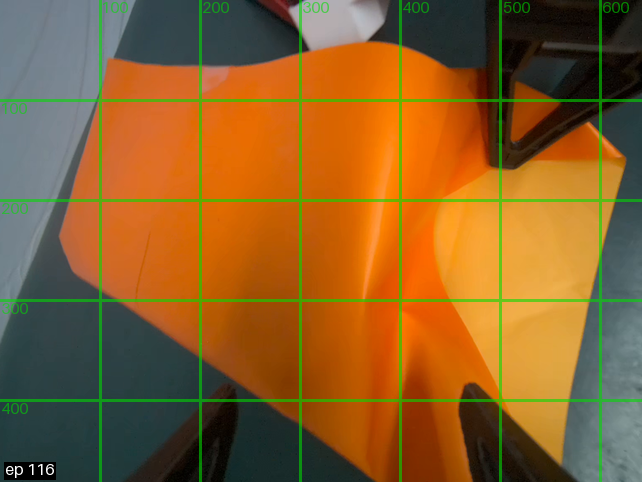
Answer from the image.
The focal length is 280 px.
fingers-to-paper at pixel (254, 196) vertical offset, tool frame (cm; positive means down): -4.9
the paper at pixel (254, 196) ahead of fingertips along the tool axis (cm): 6.1
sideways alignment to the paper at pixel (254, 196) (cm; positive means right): -4.2
